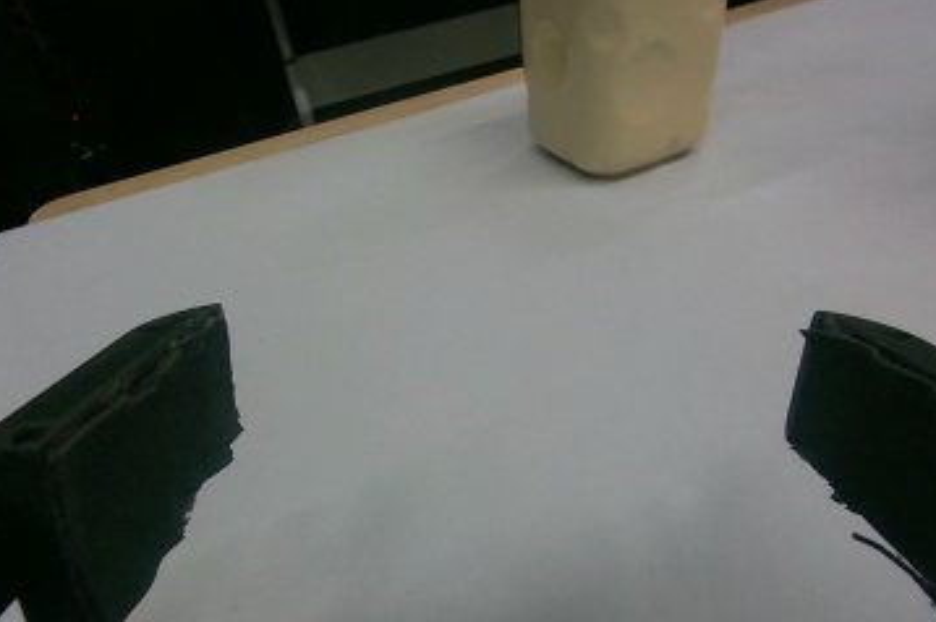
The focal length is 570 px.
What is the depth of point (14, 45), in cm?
108.2
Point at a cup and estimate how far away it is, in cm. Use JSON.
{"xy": [620, 77], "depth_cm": 27.0}
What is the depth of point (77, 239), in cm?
34.1
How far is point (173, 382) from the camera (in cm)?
7.3
